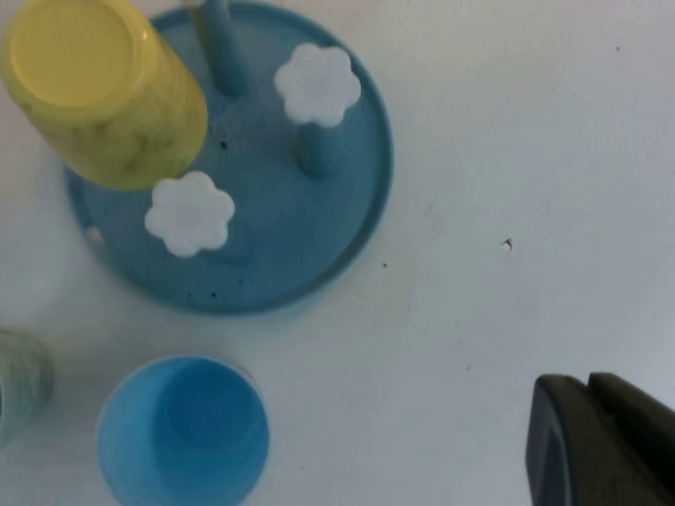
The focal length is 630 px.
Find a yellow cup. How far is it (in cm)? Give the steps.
Position in the image: (107, 89)
Edges: (44, 137), (161, 38)
Span in pixels = √((161 − 44)² + (137 − 38)²) = 153 px
Physical span ≈ 6.3 cm
Distance = focal length × physical span ÷ span in pixels = 630 × 6.3 ÷ 153 = 25.9 cm
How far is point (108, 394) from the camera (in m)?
0.381
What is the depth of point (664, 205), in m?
0.410
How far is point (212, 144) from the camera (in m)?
0.402
